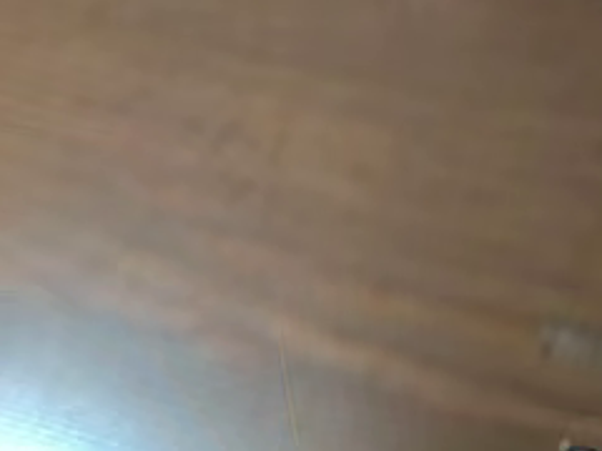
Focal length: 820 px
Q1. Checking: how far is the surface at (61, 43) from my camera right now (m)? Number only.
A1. 0.368

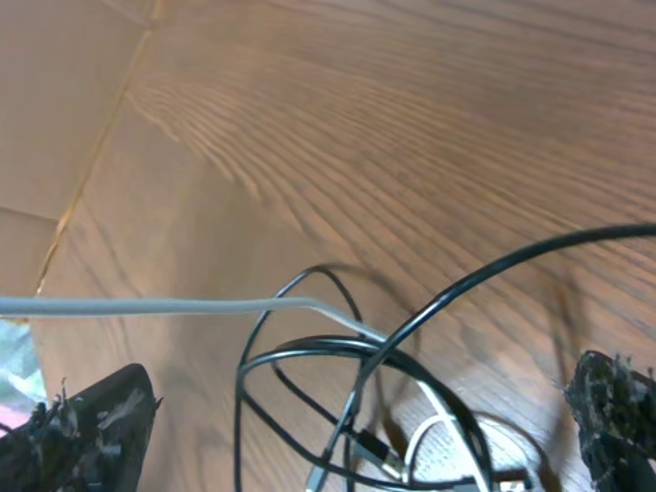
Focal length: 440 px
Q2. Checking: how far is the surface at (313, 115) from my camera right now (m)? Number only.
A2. 0.408

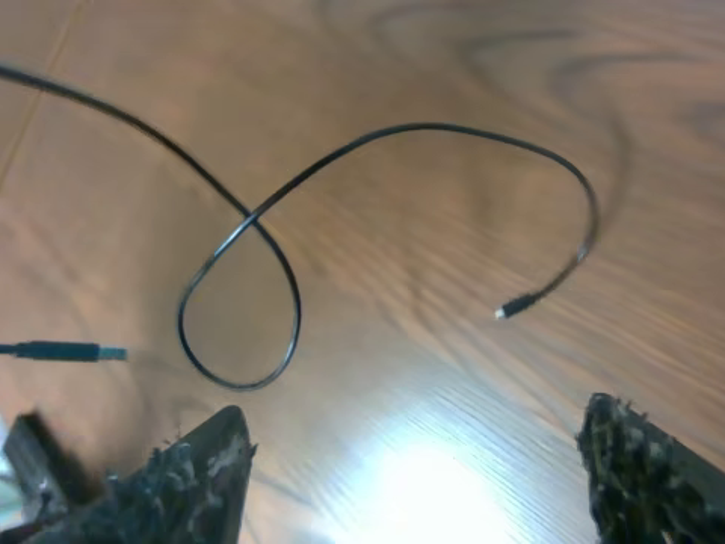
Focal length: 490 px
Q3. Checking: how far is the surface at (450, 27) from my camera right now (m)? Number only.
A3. 0.444

